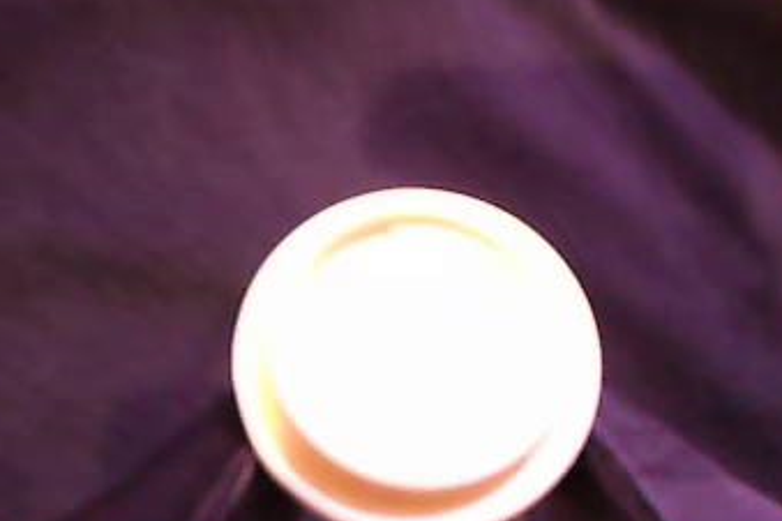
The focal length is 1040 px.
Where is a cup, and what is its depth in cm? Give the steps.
Pixel: (418, 342)
Edges: (302, 505), (532, 229)
Span in the image = sqrt((532 - 302)**2 + (505 - 229)**2) = 359 px
Actual span ~ 3.5 cm
Depth = focal length * actual span / span in the image = 1040 * 3.5 / 359 = 10.1 cm
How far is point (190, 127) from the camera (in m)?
0.26
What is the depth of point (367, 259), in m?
0.11
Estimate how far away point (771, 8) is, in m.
0.28
